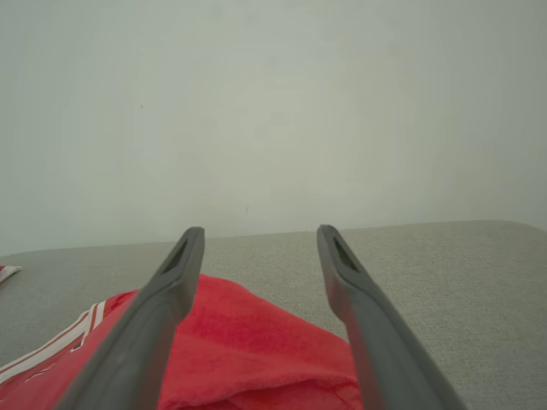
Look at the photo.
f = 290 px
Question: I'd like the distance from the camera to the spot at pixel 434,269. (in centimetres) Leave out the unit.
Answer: 33.8

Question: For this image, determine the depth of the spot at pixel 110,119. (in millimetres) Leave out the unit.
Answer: 628

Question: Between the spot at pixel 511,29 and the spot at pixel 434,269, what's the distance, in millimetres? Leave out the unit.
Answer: 472

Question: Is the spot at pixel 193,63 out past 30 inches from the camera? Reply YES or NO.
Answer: NO.

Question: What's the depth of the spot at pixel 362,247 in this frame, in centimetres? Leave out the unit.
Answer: 40.5

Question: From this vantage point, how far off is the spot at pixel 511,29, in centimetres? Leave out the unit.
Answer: 50.2

